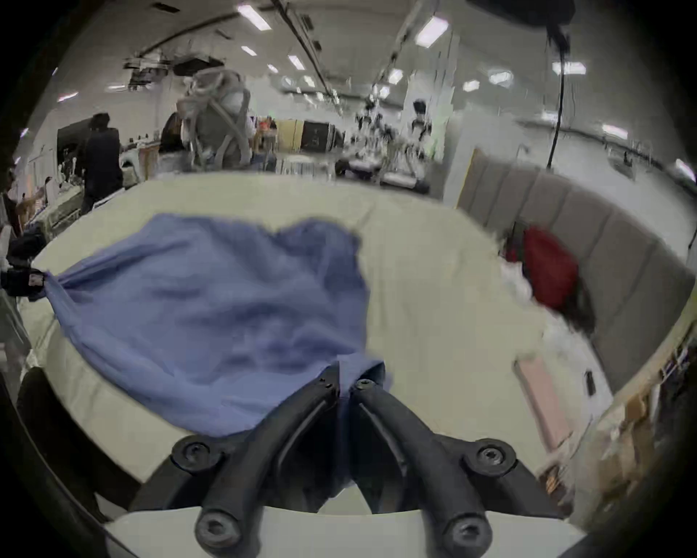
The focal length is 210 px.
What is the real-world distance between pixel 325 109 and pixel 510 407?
25.202 feet

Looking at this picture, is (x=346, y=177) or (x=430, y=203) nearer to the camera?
(x=430, y=203)

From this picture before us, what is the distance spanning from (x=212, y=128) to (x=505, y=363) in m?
1.61

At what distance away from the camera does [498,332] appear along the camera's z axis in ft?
0.90

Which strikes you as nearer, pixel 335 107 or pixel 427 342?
pixel 427 342

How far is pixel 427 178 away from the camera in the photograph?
3023mm

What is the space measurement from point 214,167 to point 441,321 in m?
1.44

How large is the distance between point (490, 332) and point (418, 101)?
3107mm

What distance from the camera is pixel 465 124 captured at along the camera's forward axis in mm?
1985

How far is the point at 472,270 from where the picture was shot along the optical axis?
0.43m

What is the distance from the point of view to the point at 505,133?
185.3 cm

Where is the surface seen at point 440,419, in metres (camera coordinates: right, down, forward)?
(0.093, 0.142, 0.164)

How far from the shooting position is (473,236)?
62.5 centimetres

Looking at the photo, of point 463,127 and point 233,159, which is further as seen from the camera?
point 463,127

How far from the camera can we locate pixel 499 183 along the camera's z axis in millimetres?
645

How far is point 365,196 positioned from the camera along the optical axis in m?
0.77

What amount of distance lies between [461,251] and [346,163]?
3.37 metres

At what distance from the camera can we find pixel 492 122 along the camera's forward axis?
1.83 meters

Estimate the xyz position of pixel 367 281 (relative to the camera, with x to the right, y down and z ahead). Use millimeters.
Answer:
(30, 3, 327)

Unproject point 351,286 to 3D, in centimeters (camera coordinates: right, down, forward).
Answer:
(0.4, 1.1, 29.8)

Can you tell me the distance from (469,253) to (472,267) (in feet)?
0.27

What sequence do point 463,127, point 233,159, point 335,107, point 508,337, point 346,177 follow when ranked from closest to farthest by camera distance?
point 508,337, point 233,159, point 463,127, point 346,177, point 335,107

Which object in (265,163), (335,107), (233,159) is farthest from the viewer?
(335,107)
